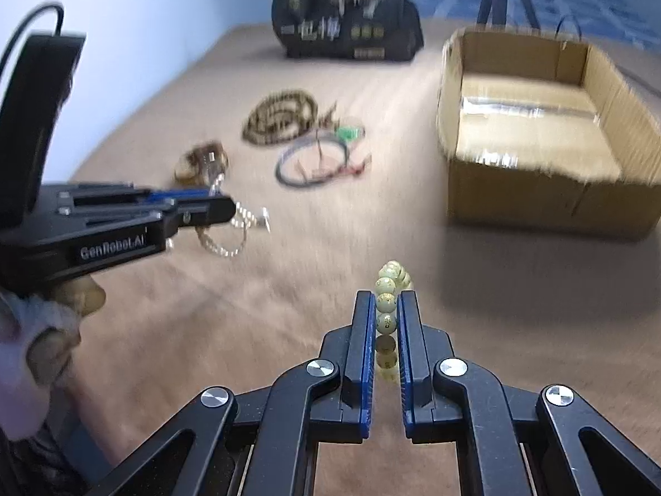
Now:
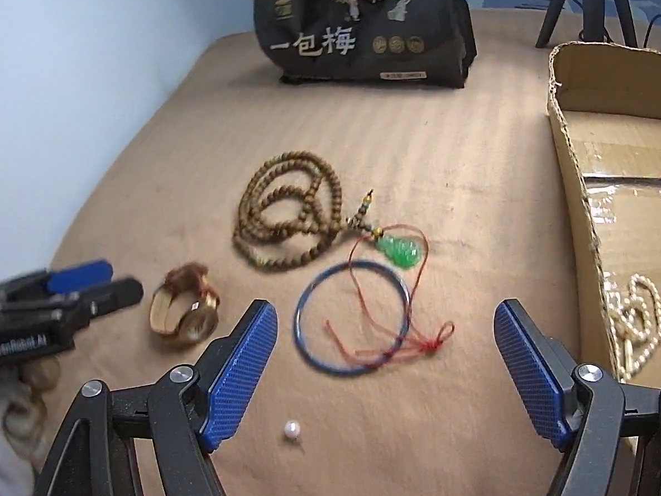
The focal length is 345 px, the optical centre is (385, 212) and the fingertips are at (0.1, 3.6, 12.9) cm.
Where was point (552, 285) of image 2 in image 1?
[438, 148]
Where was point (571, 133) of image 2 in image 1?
[471, 83]
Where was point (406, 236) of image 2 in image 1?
[353, 127]
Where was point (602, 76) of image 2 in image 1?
[496, 50]
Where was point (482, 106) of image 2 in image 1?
[418, 71]
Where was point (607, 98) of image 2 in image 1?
[503, 65]
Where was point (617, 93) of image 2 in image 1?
[510, 62]
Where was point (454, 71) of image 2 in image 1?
[403, 51]
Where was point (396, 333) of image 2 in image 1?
[338, 166]
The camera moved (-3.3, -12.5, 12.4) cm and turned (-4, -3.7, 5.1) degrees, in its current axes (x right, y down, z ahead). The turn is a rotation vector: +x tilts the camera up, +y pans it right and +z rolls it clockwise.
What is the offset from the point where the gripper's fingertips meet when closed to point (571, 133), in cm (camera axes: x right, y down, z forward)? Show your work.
Match in image 1: (471, 83)
Lens distortion: too large to triangulate
Depth by eye ~ 23.0 cm
Right of the camera ~ 14.2 cm
Down from the camera ~ -6.0 cm
Offset = (right, down, depth) - fingertips = (14.2, -6.0, 23.0) - (0.1, 3.6, 12.9) = (14.1, -9.6, 10.1) cm
Between the fingers? no
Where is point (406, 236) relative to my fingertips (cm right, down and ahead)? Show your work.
Match in image 1: (353, 127)
Lens distortion: small
Without the rotation = (353, 127) rotated by (4, 3.7, -5.1) degrees = (366, 104)
Disparity in y = 104 - 236 = -132 px
Pixels from centre = 104 - 212 = -108 px
Depth = (focal length * move down - pixels from centre * move ahead) / disparity = (345 * (-12.5) - (-108) * 12.4) / (-132) = (-4312.5 - (-1339.2)) / (-132) = -2973.3 / (-132) = 22.5 cm
Right of the camera = (x - centre x) * depth / focal length = (406 - 385) * 22.5 / 345 = 1.4 cm
Down from the camera = (y - centre y) * depth / focal length = (236 - 212) * 22.5 / 345 = 1.6 cm
Offset = (right, down, depth) - fingertips = (1.4, 1.6, 22.5) - (0.1, 3.6, 12.9) = (1.3, -2.0, 9.6) cm
Between the fingers? no
